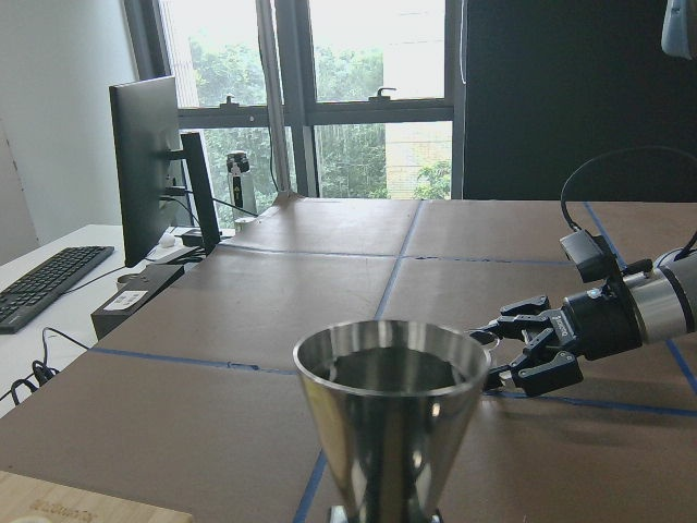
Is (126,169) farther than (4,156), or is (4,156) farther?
(4,156)

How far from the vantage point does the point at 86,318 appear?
1.036 metres

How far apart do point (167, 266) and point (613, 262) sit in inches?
35.44

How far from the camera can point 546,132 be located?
1.549m

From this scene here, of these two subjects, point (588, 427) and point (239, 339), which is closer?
point (588, 427)

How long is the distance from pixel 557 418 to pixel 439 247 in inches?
20.59

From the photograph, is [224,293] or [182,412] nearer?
[182,412]

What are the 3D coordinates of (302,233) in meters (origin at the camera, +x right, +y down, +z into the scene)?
(-0.107, -0.070, 1.154)

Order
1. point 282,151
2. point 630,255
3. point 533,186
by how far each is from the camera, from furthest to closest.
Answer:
point 533,186, point 282,151, point 630,255

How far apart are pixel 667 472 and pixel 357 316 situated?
440 mm

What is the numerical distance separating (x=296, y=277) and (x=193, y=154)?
40.9cm

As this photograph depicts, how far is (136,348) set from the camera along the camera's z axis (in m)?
0.735

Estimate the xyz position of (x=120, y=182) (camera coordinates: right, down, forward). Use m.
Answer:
(-0.397, -0.142, 0.879)

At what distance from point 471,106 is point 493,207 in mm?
474

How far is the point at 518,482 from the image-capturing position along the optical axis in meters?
0.475

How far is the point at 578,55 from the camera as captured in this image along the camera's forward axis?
1.453 meters

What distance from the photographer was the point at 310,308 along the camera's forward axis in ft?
2.686

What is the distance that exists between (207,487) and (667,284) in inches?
19.10

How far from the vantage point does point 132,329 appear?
785 mm

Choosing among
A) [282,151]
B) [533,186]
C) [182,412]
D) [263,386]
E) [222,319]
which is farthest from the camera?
[533,186]

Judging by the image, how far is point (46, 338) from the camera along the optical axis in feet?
3.194

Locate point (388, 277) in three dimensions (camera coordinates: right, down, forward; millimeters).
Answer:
(70, 23, 912)

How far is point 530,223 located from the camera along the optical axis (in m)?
1.128
